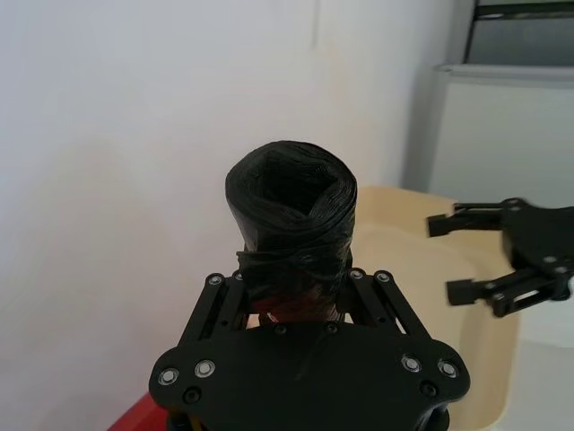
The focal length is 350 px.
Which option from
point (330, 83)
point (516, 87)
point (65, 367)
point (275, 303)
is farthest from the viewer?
point (516, 87)

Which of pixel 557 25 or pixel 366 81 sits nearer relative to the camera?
pixel 366 81

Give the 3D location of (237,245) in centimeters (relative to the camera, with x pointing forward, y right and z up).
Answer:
(37.8, -5.2, -3.2)

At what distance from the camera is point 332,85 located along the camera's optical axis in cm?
45.0

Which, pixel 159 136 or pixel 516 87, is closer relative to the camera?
pixel 159 136

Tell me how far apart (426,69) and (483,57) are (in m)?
0.471

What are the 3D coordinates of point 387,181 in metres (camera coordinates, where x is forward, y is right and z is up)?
(0.764, 0.220, 0.072)

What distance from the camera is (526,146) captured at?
2.486 feet

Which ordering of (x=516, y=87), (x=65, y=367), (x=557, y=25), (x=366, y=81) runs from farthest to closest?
(x=557, y=25) → (x=516, y=87) → (x=366, y=81) → (x=65, y=367)

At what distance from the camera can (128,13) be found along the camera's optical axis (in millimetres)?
210

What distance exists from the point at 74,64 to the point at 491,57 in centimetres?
125.0

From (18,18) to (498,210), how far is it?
320 mm

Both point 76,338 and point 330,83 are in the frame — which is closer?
point 76,338

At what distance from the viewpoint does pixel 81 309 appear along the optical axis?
23.0cm

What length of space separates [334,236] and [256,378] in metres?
0.051

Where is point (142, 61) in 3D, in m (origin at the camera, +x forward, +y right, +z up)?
(0.226, -0.093, 0.099)

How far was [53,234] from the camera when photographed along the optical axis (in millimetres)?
205

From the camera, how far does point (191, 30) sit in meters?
0.252

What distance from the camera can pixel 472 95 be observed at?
769mm

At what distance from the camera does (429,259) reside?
1.784 feet

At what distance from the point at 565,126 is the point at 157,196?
32.10 inches

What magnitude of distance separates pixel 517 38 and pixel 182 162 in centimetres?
118.7

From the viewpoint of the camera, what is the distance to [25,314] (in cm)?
20.0
